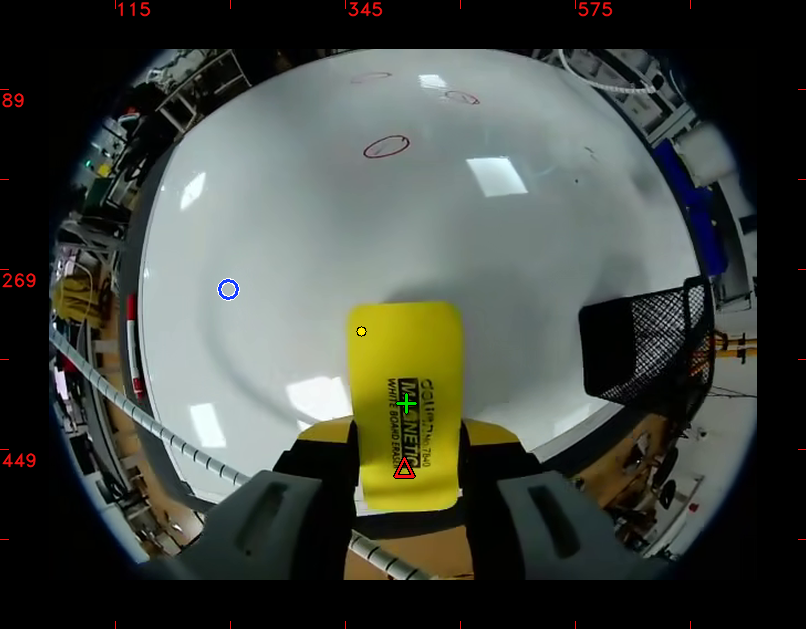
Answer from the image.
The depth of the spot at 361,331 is 9.4 centimeters.
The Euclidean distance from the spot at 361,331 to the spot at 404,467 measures 6.4 centimeters.
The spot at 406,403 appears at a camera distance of 9.2 centimeters.
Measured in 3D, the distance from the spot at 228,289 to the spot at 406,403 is 16.1 centimeters.
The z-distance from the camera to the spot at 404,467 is 9.0 centimeters.
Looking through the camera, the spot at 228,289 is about 14.3 centimeters away.
